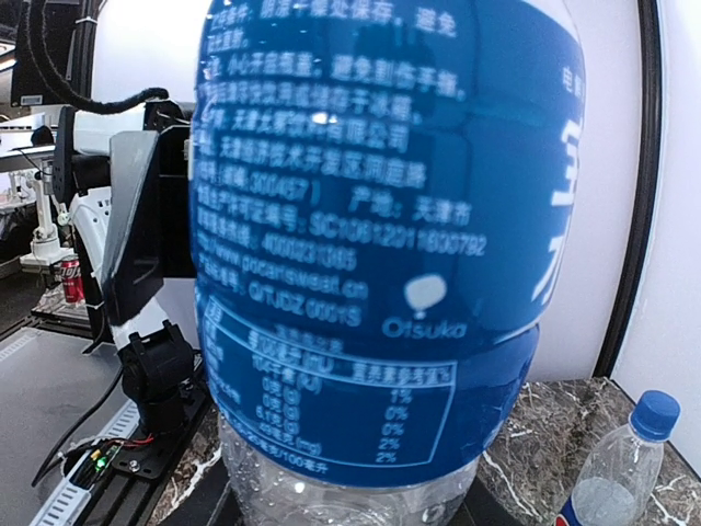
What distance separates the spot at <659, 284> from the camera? 48.8cm
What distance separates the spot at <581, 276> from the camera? 57.7cm
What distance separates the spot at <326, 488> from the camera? 5.9cm
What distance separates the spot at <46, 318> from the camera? 68.8cm
